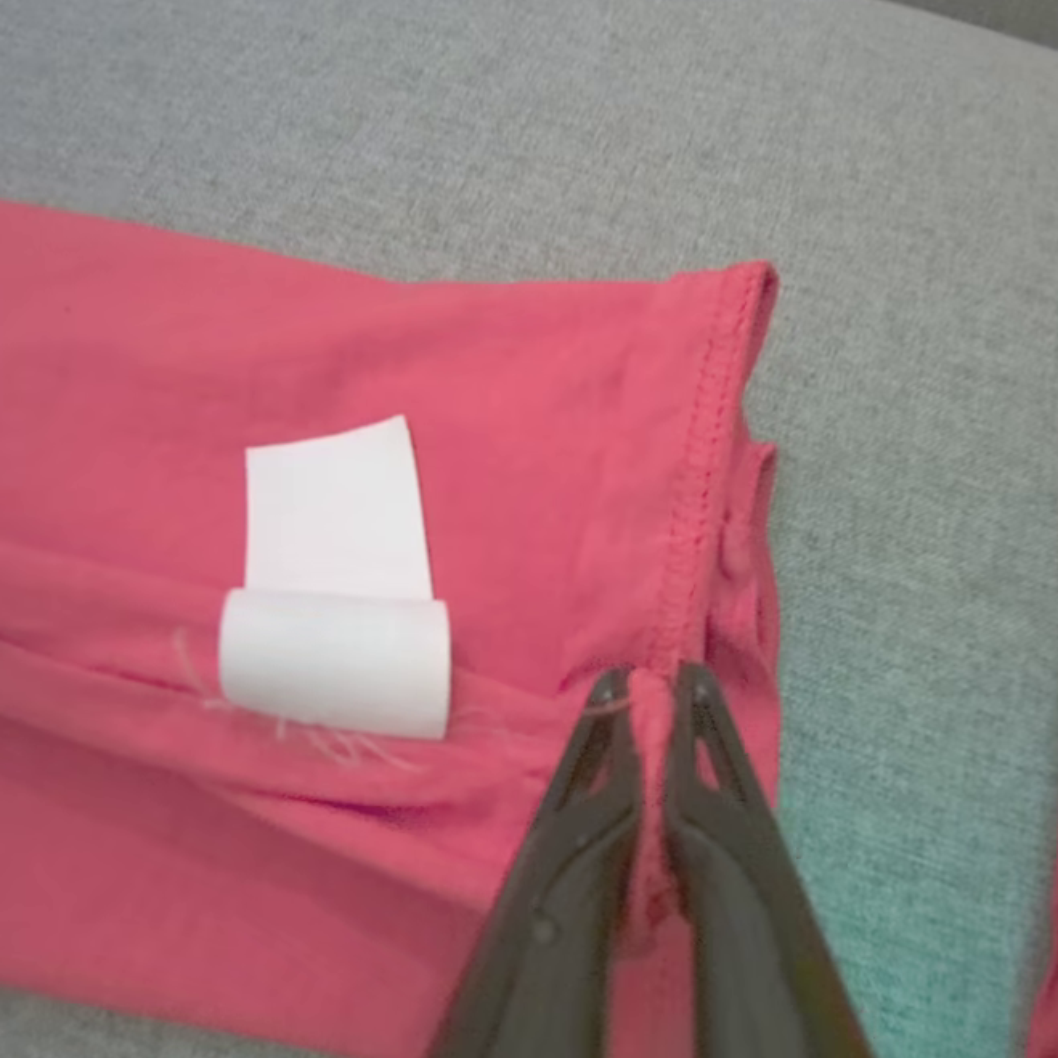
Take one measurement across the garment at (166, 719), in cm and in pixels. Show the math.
Actual size ≈ 13.2 cm
Edges: (135, 1010), (218, 244)
Size in pixels = sqrt((218 - 135)^2 + (1010 - 244)^2) = 770 px
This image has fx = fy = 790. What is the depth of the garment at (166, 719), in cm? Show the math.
Depth = focal length * actual size / size in pixels = 790 * 13.2 / 770 = 13.5 cm
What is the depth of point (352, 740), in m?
0.107
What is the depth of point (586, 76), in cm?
18.2
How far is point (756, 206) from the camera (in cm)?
16.9
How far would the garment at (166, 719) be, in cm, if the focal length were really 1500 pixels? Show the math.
Depth = focal length * actual size / size in pixels = 1500 * 13.2 / 770 = 25.7 cm
